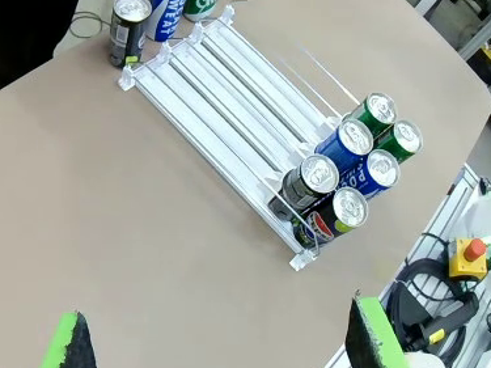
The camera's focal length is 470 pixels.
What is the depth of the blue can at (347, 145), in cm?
60.6
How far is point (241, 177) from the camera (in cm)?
67.5
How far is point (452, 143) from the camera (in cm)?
82.9
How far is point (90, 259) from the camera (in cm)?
58.8
